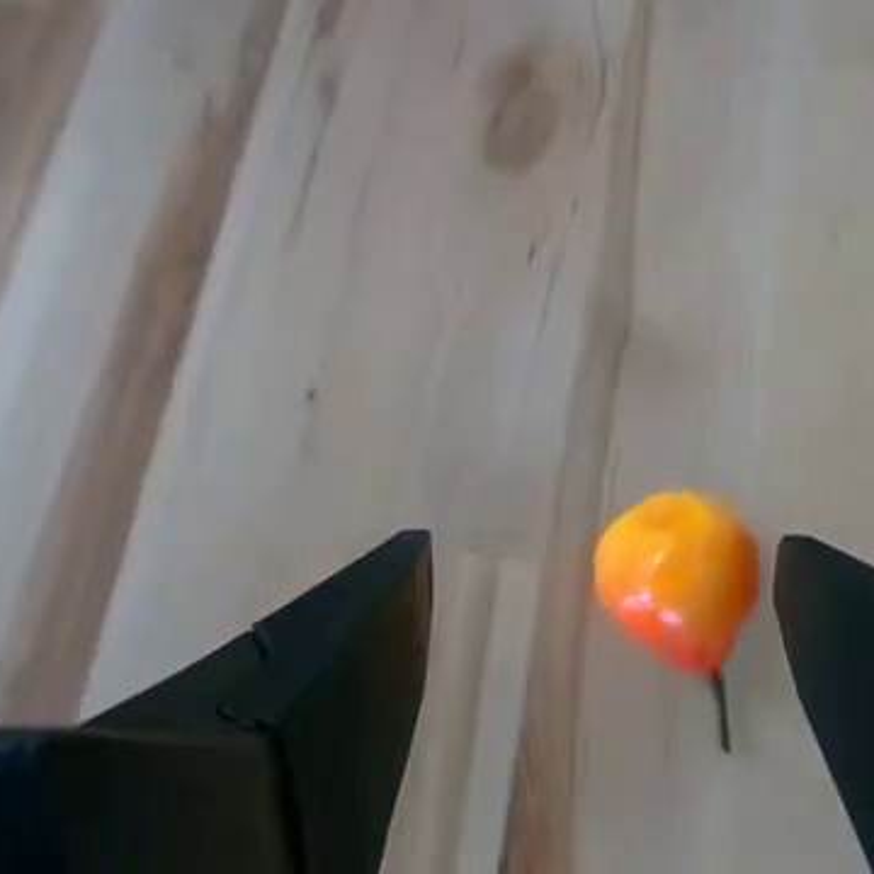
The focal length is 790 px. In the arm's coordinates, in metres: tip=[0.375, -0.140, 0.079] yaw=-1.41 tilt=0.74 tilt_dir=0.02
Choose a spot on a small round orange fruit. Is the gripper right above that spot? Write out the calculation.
Small round orange fruit: pixel (676, 566)
Going straight down, the gripper lands at: (546, 641)
Gap right in the image ≈ 0.021 m
Gap up in the image ≈ 0.010 m
Image right, in the arm's axes = (cos(yaw), sin(yaw)) = (cos(-1.41), sin(-1.41)) = (0.160, -0.987)
Image up, in the arm's axes = (-sin(yaw), cos(yaw)) = (0.987, 0.160)
Move = gap right × image right + gap up × image up = 0.021 × (0.160, -0.987) + 0.010 × (0.987, 0.160) = (0.013, -0.019) m
New position = tip + move = (0.375, -0.140) + (0.013, -0.019) = (0.388, -0.159) m
Distance to move = √(0.013² + (-0.019)²) = 0.023 m
Lined up (within 0.02 m)? 0.023 ≥ 0.02, so no
